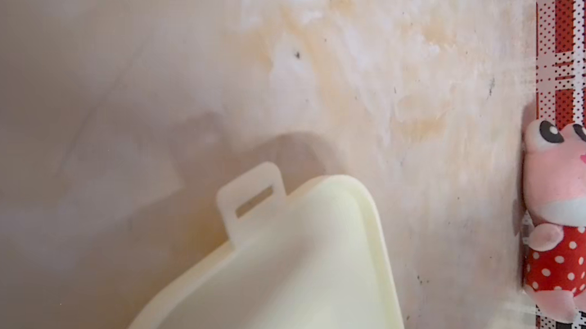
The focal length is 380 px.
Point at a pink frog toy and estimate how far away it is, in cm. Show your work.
Pixel: (568, 172)
Edge pixels: (569, 124), (569, 321)
Apparent size = 321 - 124 = 197 px
Real size: about 20.4 cm
Distance = focal length * real size / apparent size = 380 * 20.4 / 197 = 39.4 cm
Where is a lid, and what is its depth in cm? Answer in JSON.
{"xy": [280, 319], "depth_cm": 12.6}
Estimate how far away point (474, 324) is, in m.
0.31
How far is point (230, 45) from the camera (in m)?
0.11
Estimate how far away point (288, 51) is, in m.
0.13
